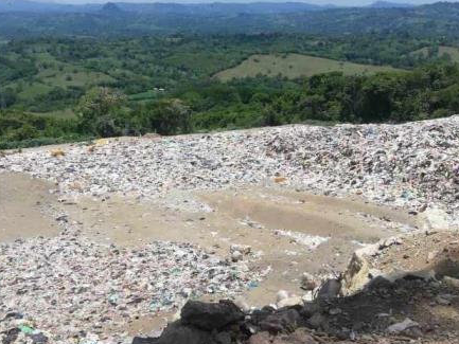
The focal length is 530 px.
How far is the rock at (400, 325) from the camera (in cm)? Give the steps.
Edges: (387, 332), (414, 320)
Real size ≈ 23.0 cm
Size in pixels = sqrt((414 - 387)^2 + (332 - 320)^2) = 30 px
Depth = focal length * real size / size in pixels = 530 * 23.0 / 30 = 406.3 cm
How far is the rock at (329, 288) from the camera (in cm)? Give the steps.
Edges: (315, 292), (340, 292)
Real size ≈ 29.2 cm
Size in pixels = 340 - 315 = 25 px
Depth = focal length * real size / size in pixels = 530 * 29.2 / 25 = 619.0 cm
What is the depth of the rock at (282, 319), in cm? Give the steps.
Edges: (259, 321), (300, 321)
Real size ≈ 33.2 cm
Size in pixels = 300 - 259 = 41 px
Depth = focal length * real size / size in pixels = 530 * 33.2 / 41 = 429.2 cm
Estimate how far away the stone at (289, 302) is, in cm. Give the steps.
Edges: (276, 303), (302, 300)
Real size ≈ 32.6 cm
Size in pixels = sqrt((302 - 276)^2 + (303 - 300)^2) = 26 px
Depth = focal length * real size / size in pixels = 530 * 32.6 / 26 = 664.5 cm
